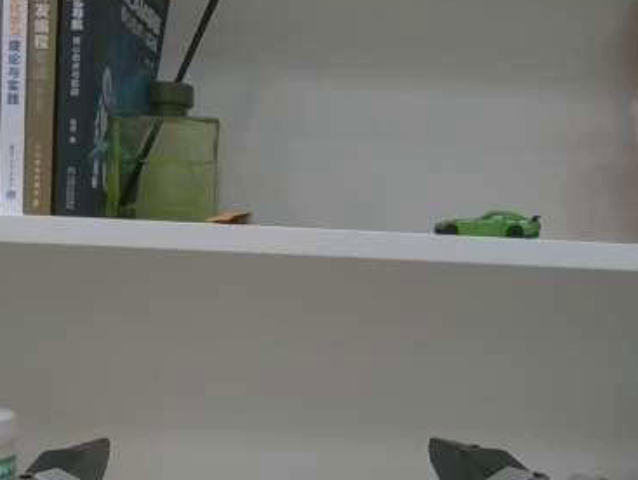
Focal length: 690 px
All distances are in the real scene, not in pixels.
What is the distance between the spot at pixel (273, 308) and the spot at pixel (212, 411), measured point to point?
12.2 cm

What's the 3D distance the spot at pixel (190, 146) to the spot at pixel (7, 282)?
25.4 cm

Let me know the depth of the spot at pixel (190, 146).
55.3 cm

the depth at the spot at pixel (591, 183)?
74.7 cm

